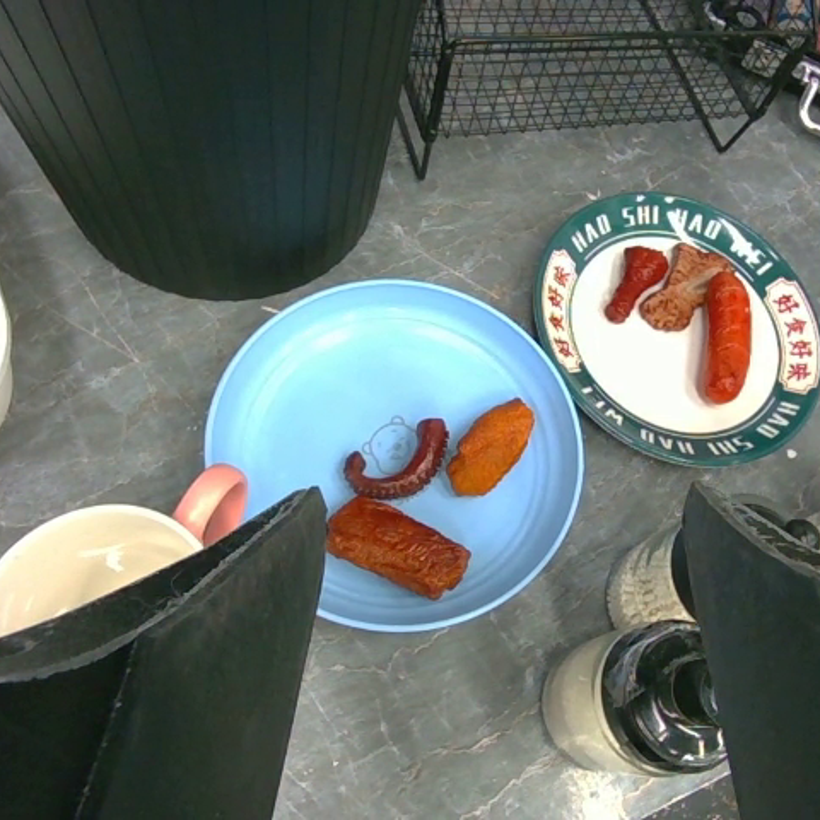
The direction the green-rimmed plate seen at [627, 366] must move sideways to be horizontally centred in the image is left.
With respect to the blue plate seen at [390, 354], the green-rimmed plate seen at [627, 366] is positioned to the right in the frame.
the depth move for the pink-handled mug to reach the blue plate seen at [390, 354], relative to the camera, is farther
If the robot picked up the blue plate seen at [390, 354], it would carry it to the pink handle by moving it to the left in the frame.
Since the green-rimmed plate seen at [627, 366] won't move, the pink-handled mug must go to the right in the image to meet it.
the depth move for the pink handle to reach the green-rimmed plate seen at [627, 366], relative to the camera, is farther
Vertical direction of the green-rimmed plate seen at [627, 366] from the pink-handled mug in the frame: up
